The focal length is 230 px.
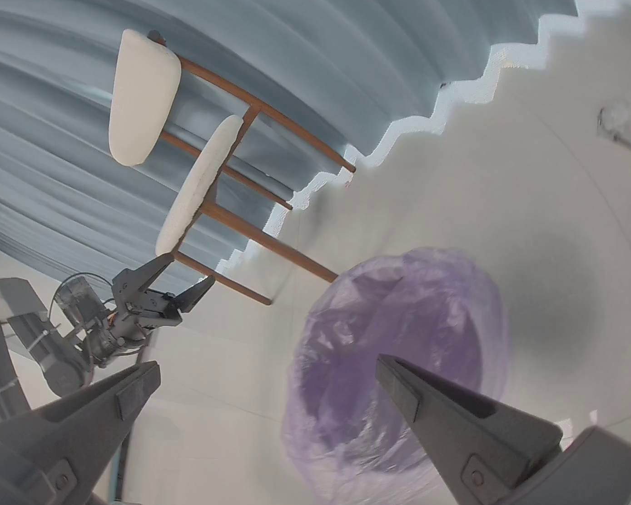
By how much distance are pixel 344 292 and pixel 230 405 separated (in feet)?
2.638

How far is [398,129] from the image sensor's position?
2.262ft

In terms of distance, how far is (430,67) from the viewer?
52.6cm

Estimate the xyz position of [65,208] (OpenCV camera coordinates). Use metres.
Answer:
(-1.388, -0.253, 0.853)

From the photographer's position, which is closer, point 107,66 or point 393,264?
point 393,264

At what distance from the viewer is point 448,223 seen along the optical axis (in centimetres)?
47.8

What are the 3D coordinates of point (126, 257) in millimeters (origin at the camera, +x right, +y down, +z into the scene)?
(-1305, 42, 1308)

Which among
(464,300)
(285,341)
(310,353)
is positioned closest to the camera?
(464,300)

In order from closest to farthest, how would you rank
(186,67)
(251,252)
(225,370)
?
(186,67) < (225,370) < (251,252)

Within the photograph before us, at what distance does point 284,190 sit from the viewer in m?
0.961

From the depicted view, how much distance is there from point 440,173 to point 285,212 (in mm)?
680

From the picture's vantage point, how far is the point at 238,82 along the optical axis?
1.811ft

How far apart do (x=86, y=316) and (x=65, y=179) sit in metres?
1.097

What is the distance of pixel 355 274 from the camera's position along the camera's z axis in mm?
293

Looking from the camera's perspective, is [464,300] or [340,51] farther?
[340,51]

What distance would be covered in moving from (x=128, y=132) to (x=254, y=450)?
1089 millimetres

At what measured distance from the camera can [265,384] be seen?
0.688m

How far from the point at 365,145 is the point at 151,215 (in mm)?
1025

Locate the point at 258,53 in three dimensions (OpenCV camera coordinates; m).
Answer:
(-0.119, -0.490, 0.459)

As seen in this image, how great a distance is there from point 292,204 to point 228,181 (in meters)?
0.293

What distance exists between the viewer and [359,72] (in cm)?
53.4

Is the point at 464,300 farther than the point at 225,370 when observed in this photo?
No

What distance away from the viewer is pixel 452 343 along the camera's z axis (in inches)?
7.05
